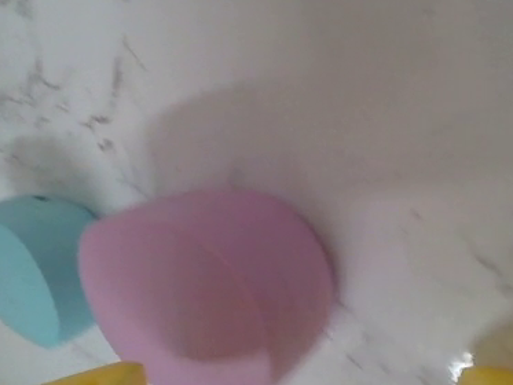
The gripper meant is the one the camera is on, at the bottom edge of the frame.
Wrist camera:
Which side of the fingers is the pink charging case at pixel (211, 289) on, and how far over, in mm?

Left 16 millimeters

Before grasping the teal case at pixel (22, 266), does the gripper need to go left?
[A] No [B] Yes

B

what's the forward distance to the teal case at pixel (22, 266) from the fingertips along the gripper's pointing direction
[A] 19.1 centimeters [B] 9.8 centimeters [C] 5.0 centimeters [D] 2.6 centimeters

C

